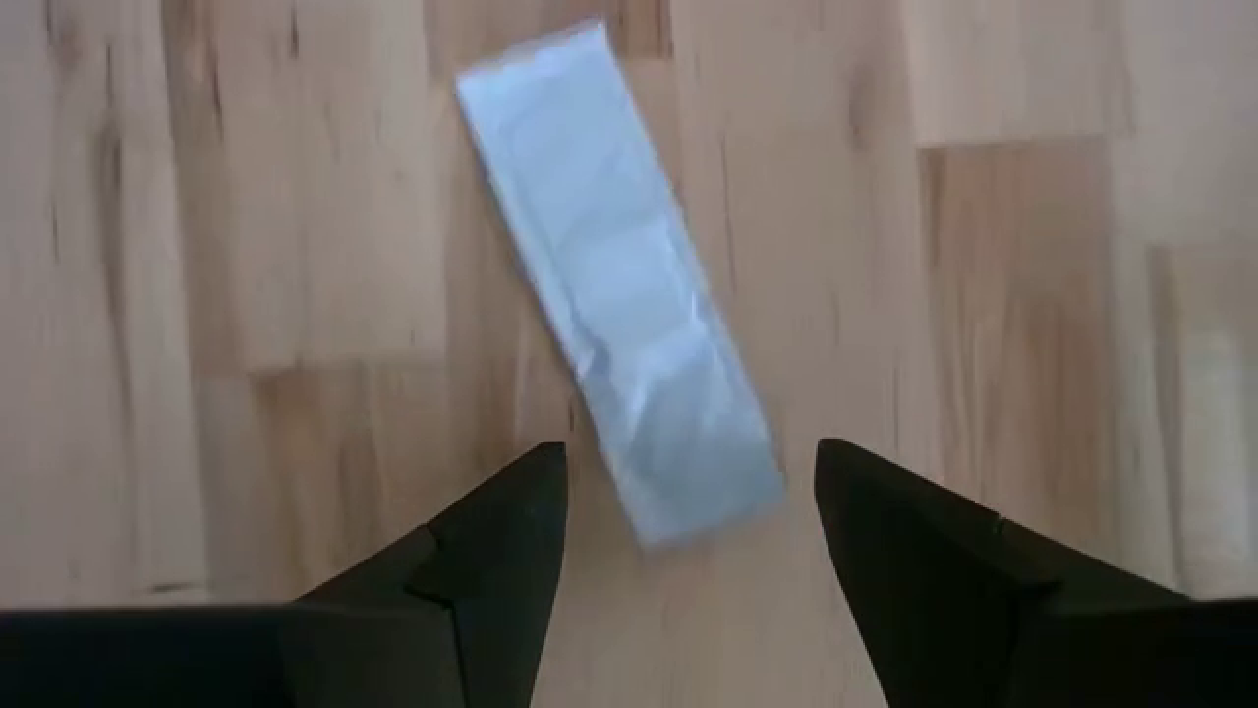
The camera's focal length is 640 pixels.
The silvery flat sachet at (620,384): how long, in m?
0.092
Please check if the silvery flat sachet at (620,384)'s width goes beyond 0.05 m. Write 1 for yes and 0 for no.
0
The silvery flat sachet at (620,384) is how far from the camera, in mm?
112
